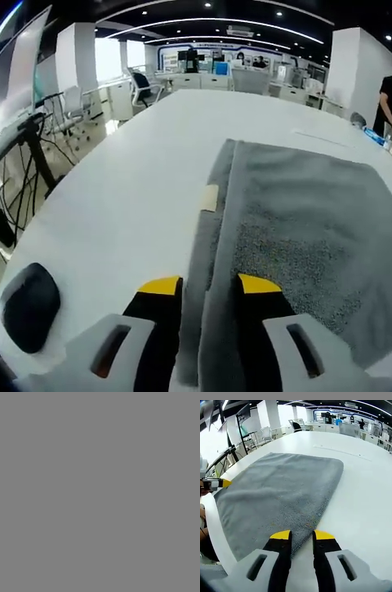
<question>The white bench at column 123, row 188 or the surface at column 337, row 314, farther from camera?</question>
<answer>the white bench at column 123, row 188</answer>
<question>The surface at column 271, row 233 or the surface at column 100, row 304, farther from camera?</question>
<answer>the surface at column 271, row 233</answer>
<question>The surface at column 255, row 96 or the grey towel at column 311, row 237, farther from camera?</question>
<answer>the surface at column 255, row 96</answer>
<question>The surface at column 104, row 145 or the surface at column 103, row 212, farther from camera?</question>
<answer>the surface at column 104, row 145</answer>
